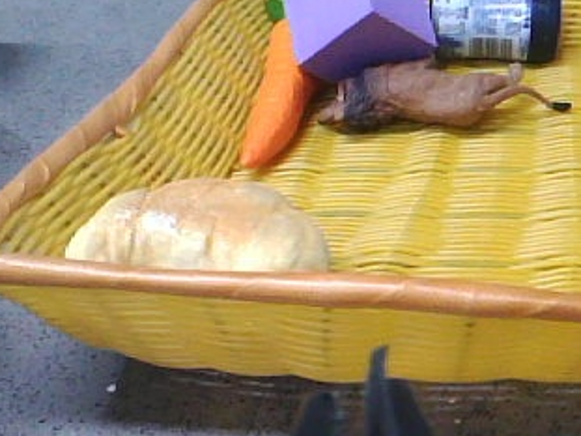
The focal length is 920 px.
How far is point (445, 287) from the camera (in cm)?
27.7
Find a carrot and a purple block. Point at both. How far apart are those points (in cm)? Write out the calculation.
Carrot: at (284, 92), depth ≈ 50.5 cm
Purple block: at (355, 2), depth ≈ 49.2 cm
Offset in the image plane ≈ 6.0 cm
Depth offset = 50.5 - 49.2 = 1.3 cm
Straight-line distance = √(offset in the image plane² + depth offset²) = √(6.0² + 1.3²) = 6.1 cm
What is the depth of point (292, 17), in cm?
52.4
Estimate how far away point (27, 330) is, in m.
0.40
